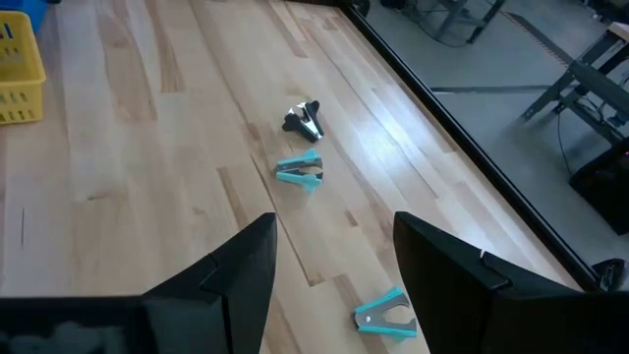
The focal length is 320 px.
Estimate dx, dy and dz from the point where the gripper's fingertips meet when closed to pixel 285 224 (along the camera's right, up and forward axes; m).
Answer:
(-0.040, -0.033, 0.232)

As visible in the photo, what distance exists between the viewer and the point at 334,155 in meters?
0.431

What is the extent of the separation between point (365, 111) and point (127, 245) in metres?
0.382

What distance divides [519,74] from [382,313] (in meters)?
3.817

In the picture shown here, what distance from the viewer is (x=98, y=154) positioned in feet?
1.047

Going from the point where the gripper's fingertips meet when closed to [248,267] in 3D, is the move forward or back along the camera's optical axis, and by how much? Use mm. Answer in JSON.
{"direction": "back", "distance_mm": 38}

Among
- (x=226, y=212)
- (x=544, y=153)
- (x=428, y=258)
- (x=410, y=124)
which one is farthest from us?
(x=544, y=153)

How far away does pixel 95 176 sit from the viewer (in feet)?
1.000

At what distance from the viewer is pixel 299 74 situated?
0.524 m

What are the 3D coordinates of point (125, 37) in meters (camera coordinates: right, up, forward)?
(-0.260, 0.191, 0.440)

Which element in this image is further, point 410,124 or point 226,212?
point 410,124

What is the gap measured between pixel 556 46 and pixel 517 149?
2.227m

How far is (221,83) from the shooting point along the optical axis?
0.447m

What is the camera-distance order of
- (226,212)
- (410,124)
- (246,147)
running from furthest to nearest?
(410,124)
(246,147)
(226,212)

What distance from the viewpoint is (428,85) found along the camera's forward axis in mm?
2552

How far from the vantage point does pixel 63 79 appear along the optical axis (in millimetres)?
362

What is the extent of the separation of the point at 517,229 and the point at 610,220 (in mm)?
2347

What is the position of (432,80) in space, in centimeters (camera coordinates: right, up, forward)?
(98.7, 78.7, 262.9)

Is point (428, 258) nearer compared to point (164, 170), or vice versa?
point (428, 258)

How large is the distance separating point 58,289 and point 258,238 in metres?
0.248

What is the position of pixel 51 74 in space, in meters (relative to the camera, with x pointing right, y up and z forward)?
(-0.298, 0.116, 0.362)

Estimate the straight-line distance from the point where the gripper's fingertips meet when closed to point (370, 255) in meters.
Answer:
0.257

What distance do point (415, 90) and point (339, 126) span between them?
22.4cm

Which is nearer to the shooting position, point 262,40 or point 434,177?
point 434,177

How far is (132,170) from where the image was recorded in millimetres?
321

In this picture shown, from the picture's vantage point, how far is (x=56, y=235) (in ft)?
0.862

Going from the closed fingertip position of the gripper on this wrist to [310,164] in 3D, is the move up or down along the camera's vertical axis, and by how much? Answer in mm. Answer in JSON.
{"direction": "up", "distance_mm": 32}
